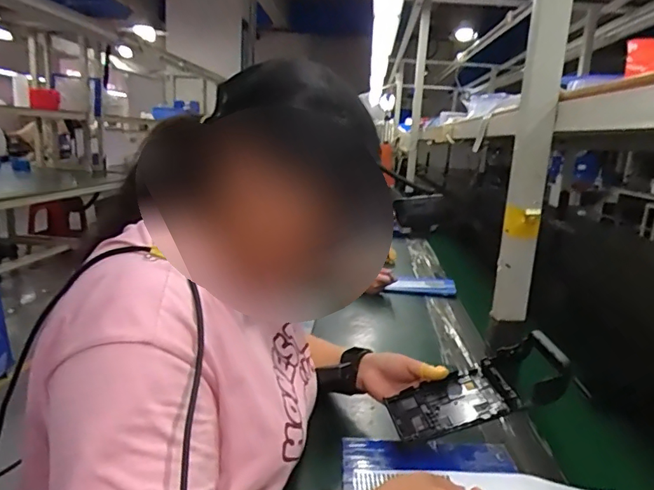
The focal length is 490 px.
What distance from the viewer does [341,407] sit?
2.408 ft

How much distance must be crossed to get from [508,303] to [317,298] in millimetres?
308

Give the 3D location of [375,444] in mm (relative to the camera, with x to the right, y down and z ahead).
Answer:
(63, 258, 628)

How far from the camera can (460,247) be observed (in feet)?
7.66

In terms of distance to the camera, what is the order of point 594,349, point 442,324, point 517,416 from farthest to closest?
point 594,349 → point 442,324 → point 517,416

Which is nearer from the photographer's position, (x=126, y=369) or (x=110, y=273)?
(x=126, y=369)

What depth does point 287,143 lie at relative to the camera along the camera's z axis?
1.600 ft

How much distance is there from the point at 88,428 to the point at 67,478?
33mm

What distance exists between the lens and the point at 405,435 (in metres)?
0.58

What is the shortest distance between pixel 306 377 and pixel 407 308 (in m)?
0.65

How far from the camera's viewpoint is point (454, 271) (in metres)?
2.34

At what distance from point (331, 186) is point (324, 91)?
111 mm

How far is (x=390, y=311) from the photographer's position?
1.22 meters

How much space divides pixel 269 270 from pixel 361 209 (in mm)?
141

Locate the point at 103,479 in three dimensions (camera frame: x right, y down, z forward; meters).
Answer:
(-0.150, 0.158, 0.327)

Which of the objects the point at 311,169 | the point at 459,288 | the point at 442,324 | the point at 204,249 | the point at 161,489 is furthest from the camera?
the point at 459,288

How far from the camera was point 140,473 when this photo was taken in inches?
13.14

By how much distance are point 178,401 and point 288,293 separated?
0.31 m

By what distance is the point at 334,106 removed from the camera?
18.93 inches

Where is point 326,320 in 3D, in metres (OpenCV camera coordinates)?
(-0.001, 0.164, 1.053)

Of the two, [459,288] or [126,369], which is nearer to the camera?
[126,369]

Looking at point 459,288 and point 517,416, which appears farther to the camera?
point 459,288

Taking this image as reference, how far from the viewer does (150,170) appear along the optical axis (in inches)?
18.98
